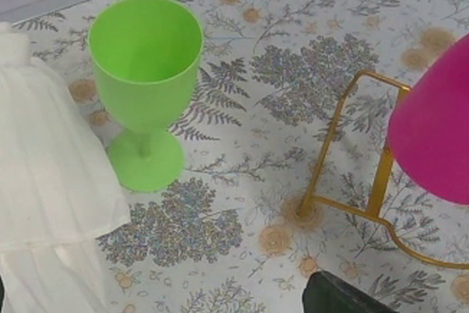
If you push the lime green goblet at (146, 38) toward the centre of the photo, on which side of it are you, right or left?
Left
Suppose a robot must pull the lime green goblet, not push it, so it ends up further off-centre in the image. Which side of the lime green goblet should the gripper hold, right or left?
Left
